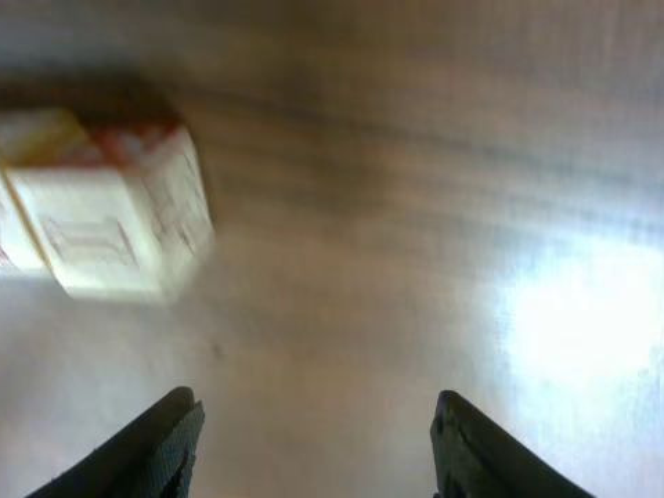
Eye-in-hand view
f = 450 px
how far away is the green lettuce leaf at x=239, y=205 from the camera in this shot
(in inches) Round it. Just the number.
Not in view.

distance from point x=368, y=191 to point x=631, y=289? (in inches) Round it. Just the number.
3

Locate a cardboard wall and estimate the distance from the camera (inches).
Not visible.

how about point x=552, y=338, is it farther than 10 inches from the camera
No.

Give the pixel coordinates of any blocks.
x=103, y=235

